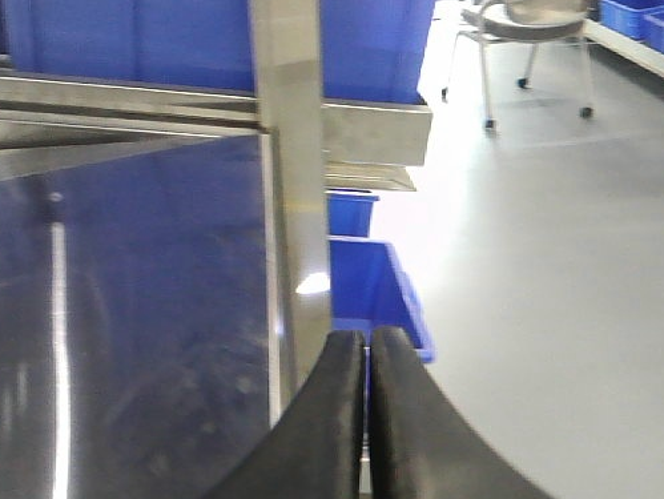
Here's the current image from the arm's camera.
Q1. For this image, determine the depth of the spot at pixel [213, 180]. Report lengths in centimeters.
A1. 57.0

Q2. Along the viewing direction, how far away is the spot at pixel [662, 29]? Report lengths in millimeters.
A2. 2887

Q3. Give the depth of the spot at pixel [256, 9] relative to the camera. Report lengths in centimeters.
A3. 60.7

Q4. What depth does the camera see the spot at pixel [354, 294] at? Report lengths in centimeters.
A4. 129.1

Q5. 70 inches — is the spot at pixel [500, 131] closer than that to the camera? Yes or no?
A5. No.

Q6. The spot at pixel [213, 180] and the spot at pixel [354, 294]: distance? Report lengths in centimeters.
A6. 75.1

